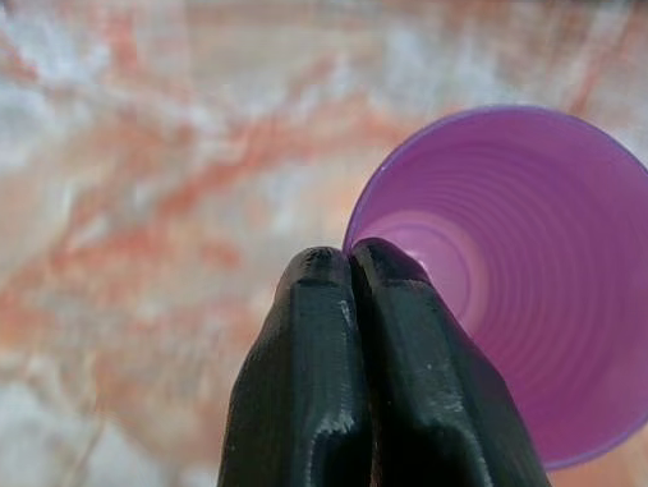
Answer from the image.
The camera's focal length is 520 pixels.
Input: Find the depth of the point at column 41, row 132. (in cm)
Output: 37.3 centimetres
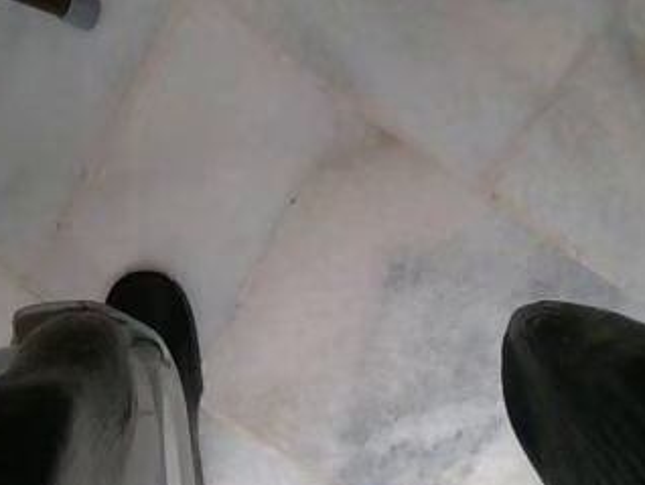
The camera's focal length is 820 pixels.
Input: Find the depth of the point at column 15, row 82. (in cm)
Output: 60.7 centimetres
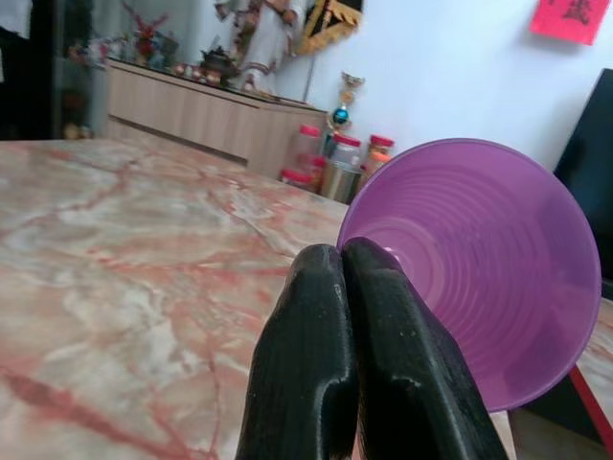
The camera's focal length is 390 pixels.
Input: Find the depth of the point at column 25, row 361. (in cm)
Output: 28.1 centimetres
